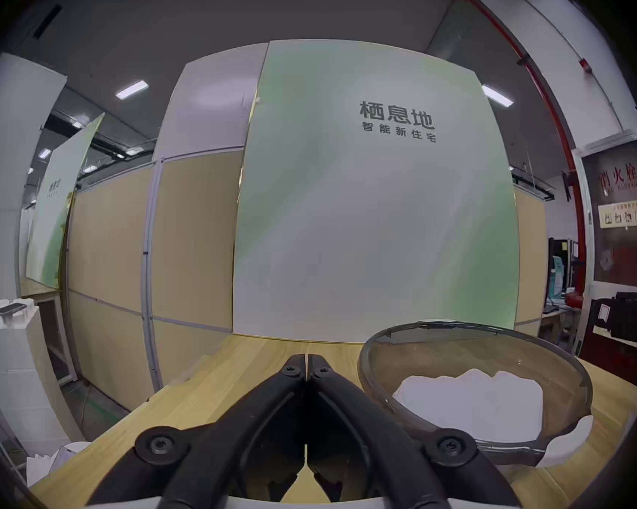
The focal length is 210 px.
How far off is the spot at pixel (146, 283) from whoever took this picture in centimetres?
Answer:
66.8
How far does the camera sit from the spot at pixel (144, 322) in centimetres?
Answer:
66.2
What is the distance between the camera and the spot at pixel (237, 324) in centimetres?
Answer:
64.6
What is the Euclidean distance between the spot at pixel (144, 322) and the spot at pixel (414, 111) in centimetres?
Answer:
142.2
